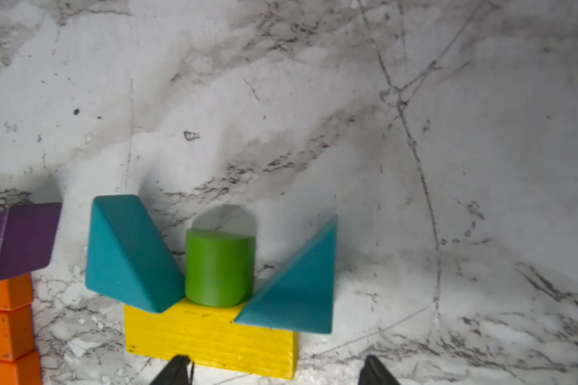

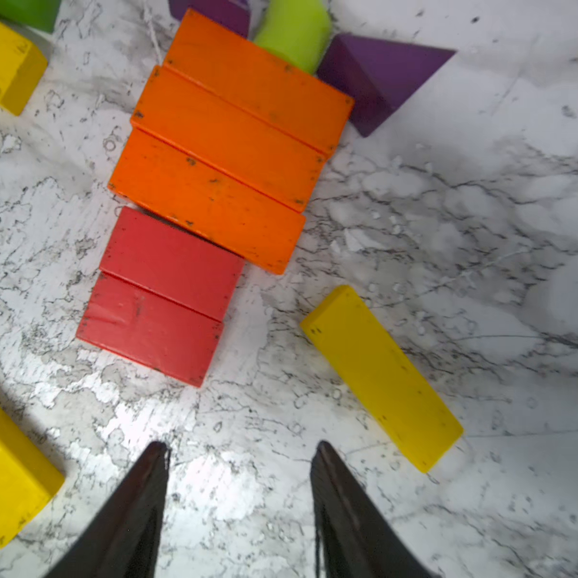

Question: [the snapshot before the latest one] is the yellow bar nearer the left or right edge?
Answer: left

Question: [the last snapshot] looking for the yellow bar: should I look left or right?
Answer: right

